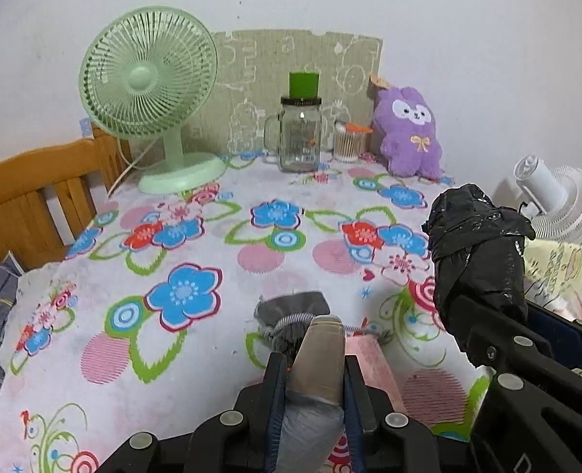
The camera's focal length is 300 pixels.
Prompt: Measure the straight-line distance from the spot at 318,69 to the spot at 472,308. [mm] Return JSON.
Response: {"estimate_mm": 616}

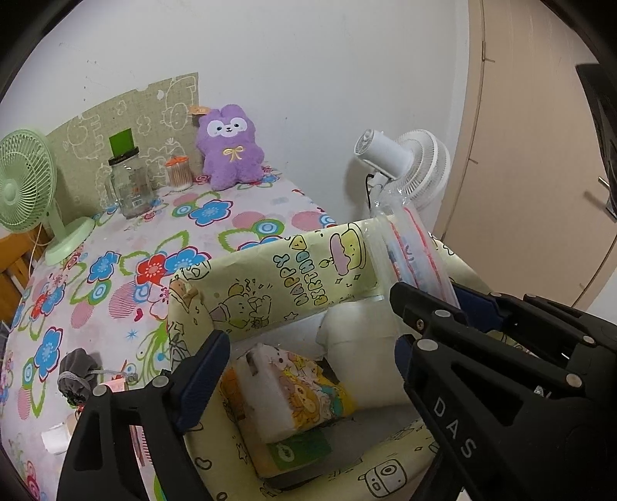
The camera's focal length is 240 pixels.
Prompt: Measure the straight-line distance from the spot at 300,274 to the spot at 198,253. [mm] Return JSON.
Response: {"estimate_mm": 201}

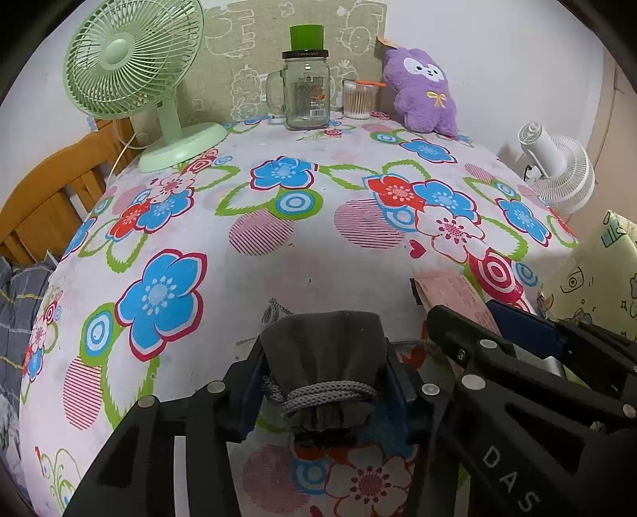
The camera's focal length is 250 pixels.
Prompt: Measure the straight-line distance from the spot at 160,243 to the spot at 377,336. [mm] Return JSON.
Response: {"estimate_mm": 199}

